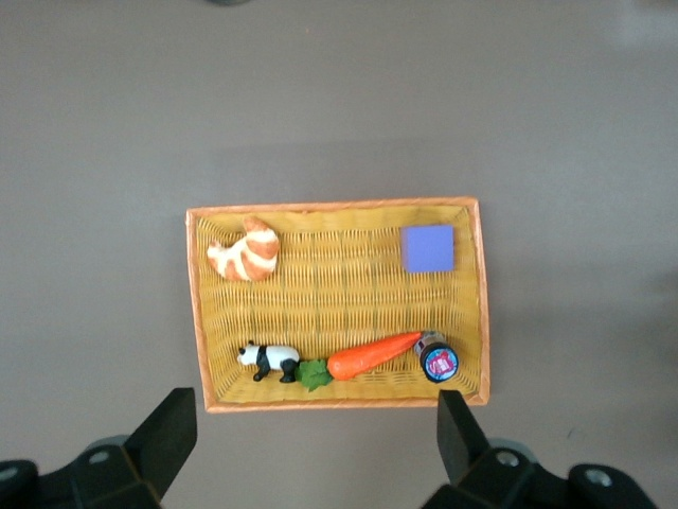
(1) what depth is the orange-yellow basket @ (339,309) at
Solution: About 0.617 meters from the camera.
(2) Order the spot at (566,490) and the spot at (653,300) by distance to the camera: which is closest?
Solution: Pretty sure it's the spot at (566,490).
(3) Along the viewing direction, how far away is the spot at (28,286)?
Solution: 0.630 meters.
